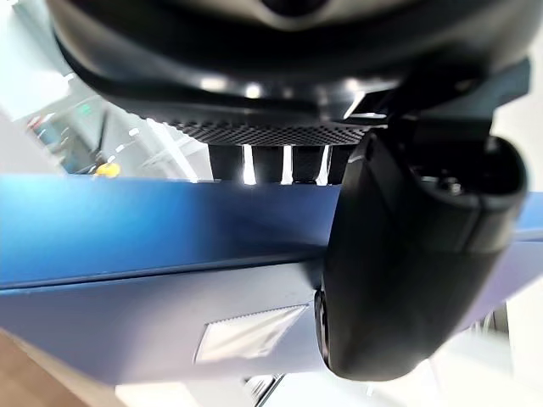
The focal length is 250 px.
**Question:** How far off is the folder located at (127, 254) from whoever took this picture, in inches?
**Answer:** 2.8 inches from the camera.

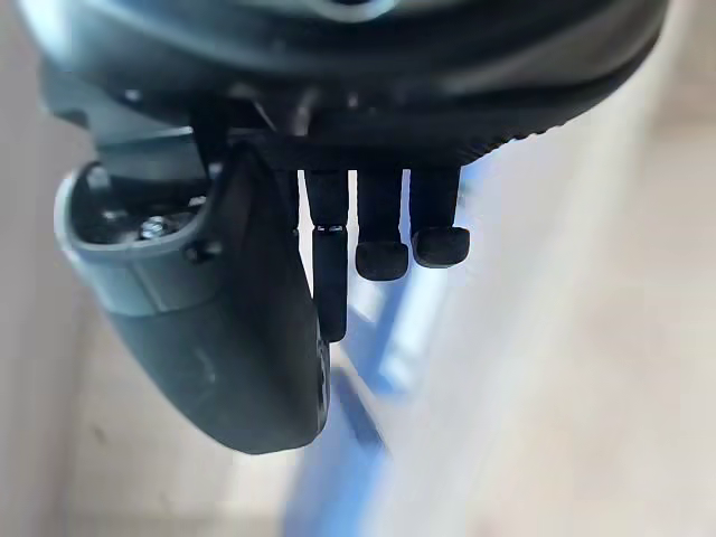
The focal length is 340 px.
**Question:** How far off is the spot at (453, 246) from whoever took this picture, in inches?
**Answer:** 5.4 inches from the camera.

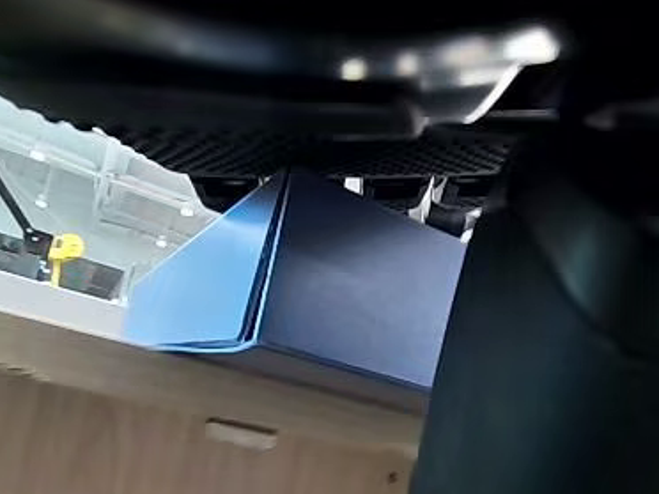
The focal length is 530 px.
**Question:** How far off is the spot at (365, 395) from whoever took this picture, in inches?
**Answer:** 4.4 inches from the camera.

